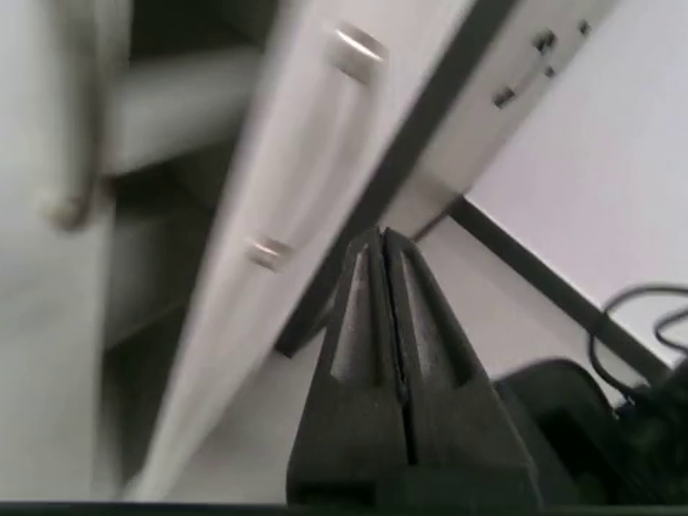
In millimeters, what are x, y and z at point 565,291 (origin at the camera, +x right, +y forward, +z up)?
(470, 988, -71)

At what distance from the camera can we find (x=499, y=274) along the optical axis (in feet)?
3.330

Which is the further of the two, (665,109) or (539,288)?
(539,288)

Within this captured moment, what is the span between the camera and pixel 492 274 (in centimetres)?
100.5

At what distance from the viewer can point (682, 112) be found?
0.746 meters

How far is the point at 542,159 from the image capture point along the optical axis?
2.929 feet

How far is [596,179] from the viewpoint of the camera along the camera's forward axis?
85.9cm

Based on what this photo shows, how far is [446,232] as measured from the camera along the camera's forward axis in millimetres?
1013

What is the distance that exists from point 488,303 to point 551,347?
164 millimetres

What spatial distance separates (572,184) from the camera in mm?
885

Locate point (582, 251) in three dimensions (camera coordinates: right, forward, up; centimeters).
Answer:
(47.8, 93.3, 1.3)

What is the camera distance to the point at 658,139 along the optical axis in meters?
0.781

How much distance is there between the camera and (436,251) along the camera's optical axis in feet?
3.157

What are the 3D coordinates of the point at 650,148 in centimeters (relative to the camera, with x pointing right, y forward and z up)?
(52.2, 79.3, 18.7)

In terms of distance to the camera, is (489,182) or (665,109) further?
(489,182)

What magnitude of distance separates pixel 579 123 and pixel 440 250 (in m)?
0.343

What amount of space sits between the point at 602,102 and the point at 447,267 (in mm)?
398

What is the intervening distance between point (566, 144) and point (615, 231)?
0.193m

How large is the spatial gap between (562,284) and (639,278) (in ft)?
0.465

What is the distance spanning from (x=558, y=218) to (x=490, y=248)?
158mm
